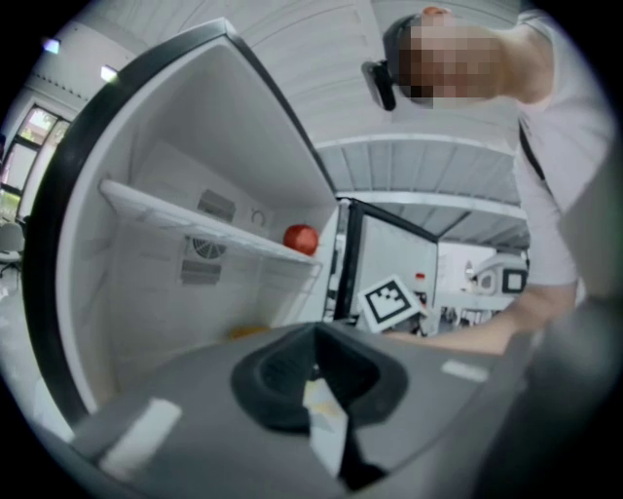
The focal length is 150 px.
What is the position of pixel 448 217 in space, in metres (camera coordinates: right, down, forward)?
(0.725, -0.169, 0.611)

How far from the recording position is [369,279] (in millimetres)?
354

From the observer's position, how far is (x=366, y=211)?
0.361m

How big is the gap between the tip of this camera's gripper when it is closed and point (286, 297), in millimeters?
274

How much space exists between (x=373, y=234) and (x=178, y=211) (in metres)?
0.386

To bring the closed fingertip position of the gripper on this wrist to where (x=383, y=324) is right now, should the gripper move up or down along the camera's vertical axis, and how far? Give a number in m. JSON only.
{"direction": "down", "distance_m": 0.040}

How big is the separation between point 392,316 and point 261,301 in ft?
1.128

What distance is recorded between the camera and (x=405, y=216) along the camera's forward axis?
2.388ft

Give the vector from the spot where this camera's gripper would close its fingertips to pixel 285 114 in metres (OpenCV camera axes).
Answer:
(-0.041, -0.222, 0.033)

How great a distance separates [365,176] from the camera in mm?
1089

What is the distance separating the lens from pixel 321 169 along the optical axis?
0.253 meters

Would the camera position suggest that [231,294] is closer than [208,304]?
No

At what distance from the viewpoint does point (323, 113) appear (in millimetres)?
1271

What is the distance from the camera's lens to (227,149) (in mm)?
196

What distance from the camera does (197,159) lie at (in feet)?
0.692

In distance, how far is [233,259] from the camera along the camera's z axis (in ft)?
1.078

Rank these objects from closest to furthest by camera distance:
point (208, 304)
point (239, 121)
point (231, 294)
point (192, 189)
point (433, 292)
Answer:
point (239, 121) < point (192, 189) < point (208, 304) < point (231, 294) < point (433, 292)

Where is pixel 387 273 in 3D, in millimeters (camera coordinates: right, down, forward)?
(205, 66, 372)

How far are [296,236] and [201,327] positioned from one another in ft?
0.962

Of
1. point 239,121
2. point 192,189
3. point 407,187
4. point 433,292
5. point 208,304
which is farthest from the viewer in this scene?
point 407,187

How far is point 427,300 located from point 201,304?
63.8 centimetres

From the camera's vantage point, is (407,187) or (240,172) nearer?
(240,172)

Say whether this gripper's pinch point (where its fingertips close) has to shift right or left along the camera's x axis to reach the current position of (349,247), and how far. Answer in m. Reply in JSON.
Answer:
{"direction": "right", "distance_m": 0.080}

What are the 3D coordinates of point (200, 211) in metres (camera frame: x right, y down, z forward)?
(-0.222, -0.076, 0.244)

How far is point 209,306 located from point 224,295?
0.140 ft

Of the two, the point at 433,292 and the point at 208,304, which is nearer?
the point at 208,304

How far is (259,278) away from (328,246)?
0.220 meters
